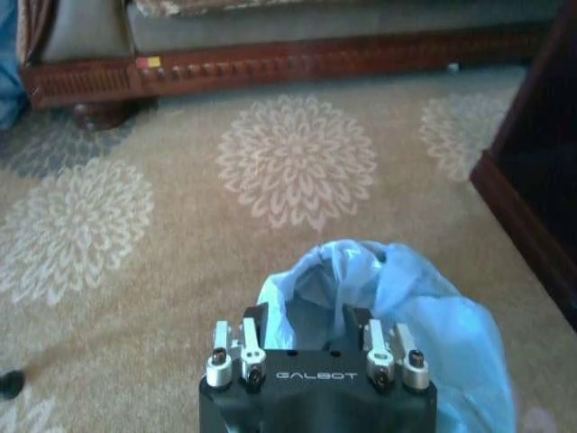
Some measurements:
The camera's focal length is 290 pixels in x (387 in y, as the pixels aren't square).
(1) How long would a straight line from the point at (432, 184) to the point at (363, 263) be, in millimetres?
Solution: 557 millimetres
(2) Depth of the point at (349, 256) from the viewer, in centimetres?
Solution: Roughly 33.0 centimetres from the viewpoint.
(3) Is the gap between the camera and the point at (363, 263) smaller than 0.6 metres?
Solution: yes
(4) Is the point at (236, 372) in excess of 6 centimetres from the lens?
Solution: yes
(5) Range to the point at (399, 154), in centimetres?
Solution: Its depth is about 84.6 centimetres.
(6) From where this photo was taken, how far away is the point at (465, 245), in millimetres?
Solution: 683 millimetres, roughly.
